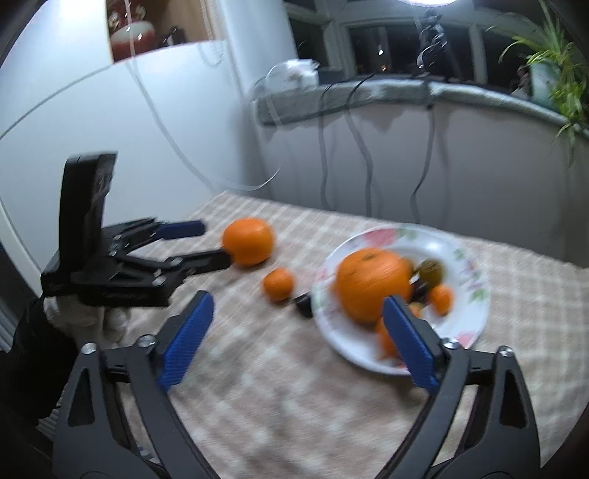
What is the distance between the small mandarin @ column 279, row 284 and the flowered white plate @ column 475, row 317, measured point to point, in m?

around 0.203 m

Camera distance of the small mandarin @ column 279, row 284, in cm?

around 23.9 cm

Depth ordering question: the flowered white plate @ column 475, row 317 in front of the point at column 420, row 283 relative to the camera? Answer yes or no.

yes

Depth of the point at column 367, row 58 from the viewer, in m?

around 0.890 m

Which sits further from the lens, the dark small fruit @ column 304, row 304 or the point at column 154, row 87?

the point at column 154, row 87

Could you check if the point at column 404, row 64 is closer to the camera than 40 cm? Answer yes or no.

no

